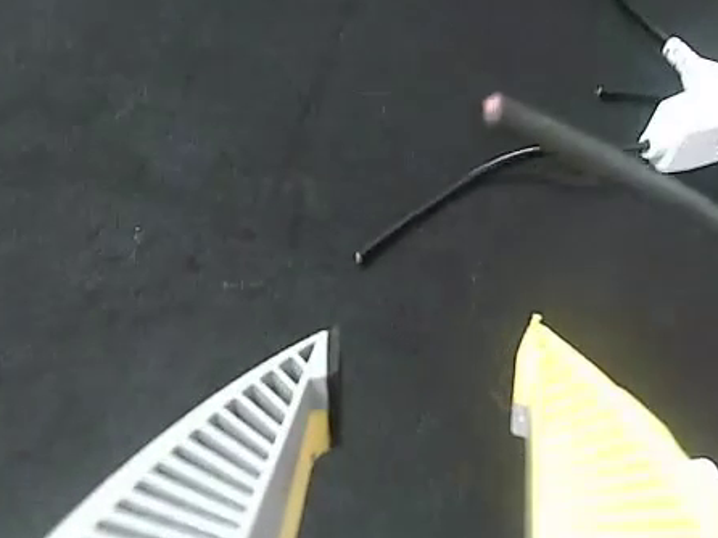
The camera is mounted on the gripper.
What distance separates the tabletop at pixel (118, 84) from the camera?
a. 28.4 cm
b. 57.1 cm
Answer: a
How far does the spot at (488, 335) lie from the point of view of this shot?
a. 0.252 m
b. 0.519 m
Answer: a
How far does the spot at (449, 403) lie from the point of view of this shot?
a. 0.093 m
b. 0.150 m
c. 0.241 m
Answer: c
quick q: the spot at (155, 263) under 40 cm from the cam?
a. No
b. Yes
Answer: b
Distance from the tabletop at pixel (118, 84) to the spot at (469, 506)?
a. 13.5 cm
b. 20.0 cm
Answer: b
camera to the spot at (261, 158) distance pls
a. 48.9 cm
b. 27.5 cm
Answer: b
